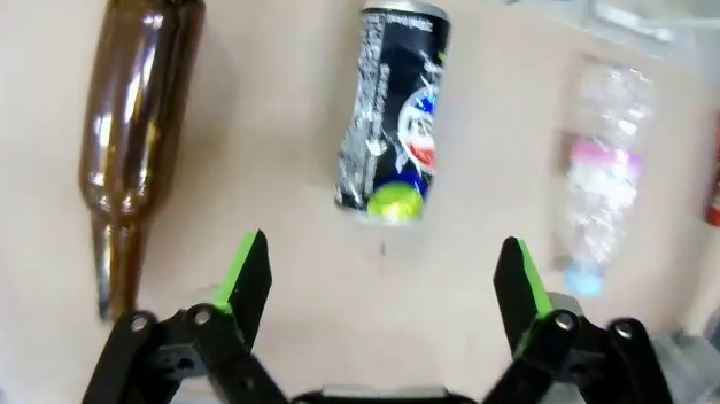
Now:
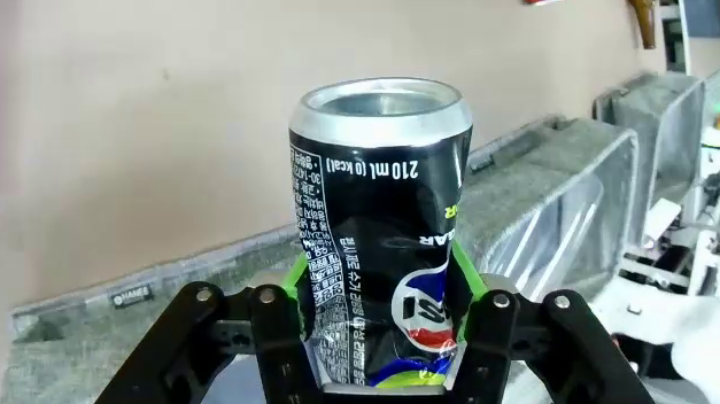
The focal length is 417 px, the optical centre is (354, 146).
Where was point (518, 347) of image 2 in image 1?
on the gripper
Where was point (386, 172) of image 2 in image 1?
moved
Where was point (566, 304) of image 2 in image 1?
on the gripper
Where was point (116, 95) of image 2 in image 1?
[320, 249]
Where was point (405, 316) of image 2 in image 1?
moved
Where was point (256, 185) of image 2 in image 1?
[419, 355]
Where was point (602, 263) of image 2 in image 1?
out of view
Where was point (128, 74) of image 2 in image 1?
[340, 232]
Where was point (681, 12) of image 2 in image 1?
out of view
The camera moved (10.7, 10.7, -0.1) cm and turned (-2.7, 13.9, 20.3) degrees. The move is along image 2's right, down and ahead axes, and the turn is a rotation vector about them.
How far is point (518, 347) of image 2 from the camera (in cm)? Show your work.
Same point in image 1: it moves with the camera, so can't triangulate
Depth ~ 10.1 cm
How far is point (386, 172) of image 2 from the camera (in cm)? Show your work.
Same point in image 1: it moved, so can't triangulate
Depth ~ 10.2 cm
